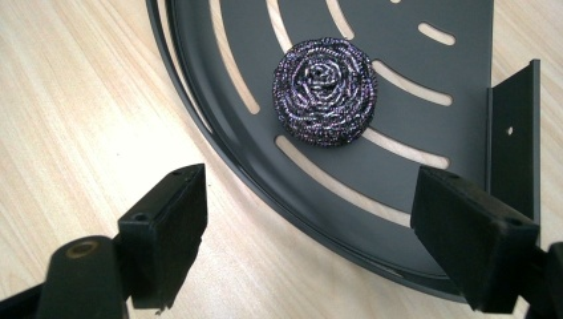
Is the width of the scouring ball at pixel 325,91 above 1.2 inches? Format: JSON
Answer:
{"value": true}
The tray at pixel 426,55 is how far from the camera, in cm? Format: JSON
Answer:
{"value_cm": 18.7}
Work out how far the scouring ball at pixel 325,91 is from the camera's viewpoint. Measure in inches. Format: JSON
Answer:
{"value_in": 5.9}
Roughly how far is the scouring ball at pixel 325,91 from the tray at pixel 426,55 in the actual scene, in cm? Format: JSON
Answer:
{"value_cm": 8.7}
